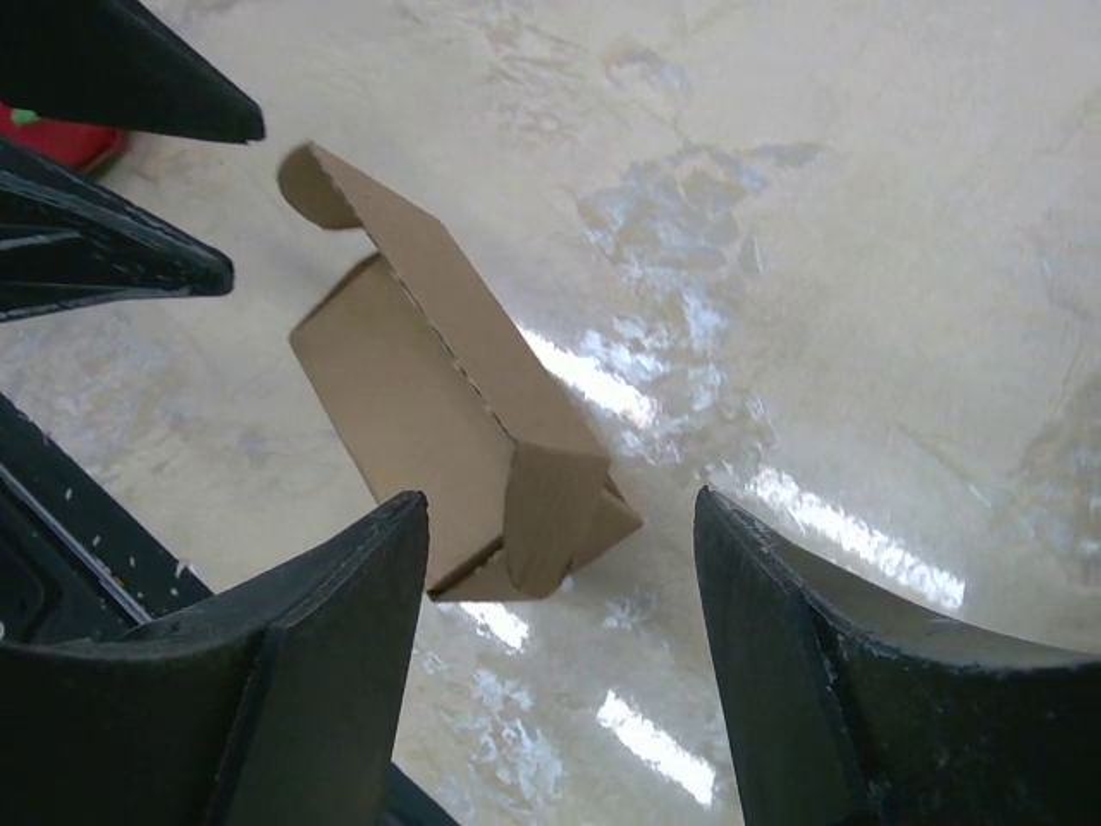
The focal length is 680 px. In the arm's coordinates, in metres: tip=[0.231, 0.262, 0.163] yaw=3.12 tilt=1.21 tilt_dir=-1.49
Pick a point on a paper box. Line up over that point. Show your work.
Paper box: pixel (444, 408)
Where the gripper would land: (659, 573)
Gap right in the image ≈ -0.048 m
Gap up in the image ≈ 0.041 m
Image right, in the arm's axes = (cos(yaw), sin(yaw)) = (cos(3.12), sin(3.12)) = (-1.000, 0.022)
Image up, in the arm's axes = (-sin(yaw), cos(yaw)) = (-0.022, -1.000)
Move = gap right * image right + gap up * image up = -0.048 * (-1.000, 0.022) + 0.041 * (-0.022, -1.000) = (0.047, -0.042) m
Target = tip + move = (0.231, 0.262) + (0.047, -0.042) = (0.278, 0.220) m
Distance to move = sqrt(0.047^2 + (-0.042)^2) = 0.063 m
Already lined up (within 0.02 m)? 0.063 >= 0.02, so no
